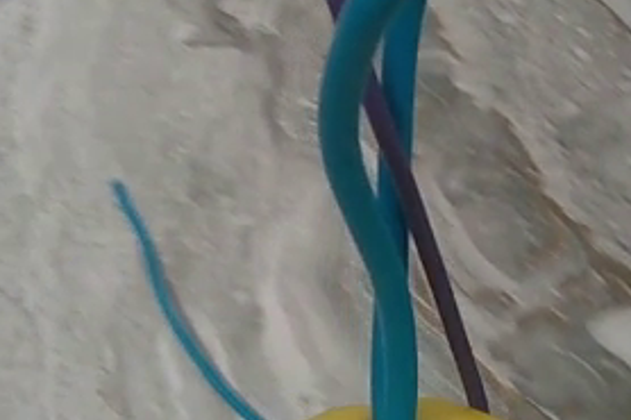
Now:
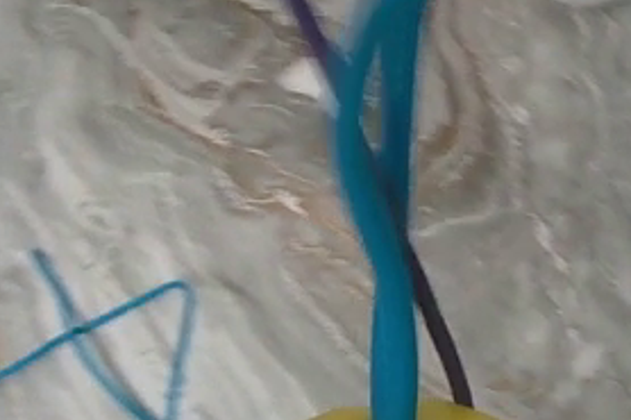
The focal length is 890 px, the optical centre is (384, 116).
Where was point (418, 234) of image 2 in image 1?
out of view
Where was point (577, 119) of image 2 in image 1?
out of view
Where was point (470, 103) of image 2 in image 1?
out of view
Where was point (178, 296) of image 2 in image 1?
out of view
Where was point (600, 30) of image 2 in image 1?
out of view
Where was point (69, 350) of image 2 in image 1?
out of view
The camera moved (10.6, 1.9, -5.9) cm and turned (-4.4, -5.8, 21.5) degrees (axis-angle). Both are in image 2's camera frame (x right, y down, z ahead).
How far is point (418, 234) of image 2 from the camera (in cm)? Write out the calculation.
In image 1: out of view, so can't triangulate
Depth by eye: about 22.1 cm
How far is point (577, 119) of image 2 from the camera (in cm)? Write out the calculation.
In image 1: out of view, so can't triangulate
Depth by eye: about 22.6 cm
